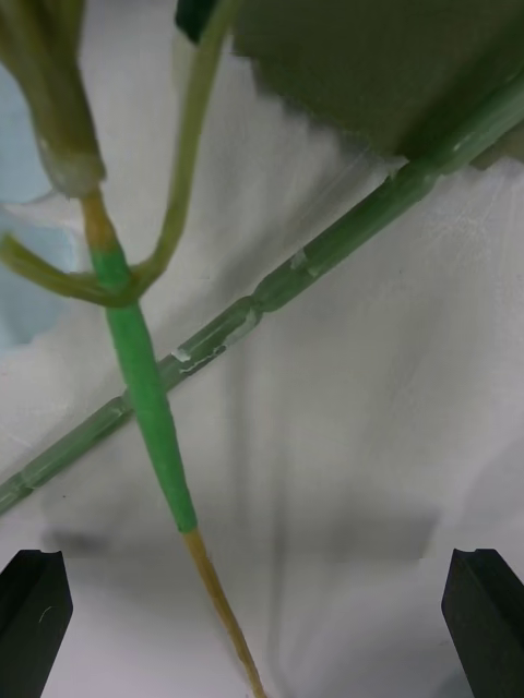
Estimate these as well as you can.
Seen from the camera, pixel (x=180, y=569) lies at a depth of 118 millimeters.
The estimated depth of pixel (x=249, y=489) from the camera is 105 millimeters.
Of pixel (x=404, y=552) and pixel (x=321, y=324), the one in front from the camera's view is pixel (x=321, y=324).
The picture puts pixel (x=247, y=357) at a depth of 90 millimeters.
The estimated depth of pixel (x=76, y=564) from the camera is 117 millimeters.
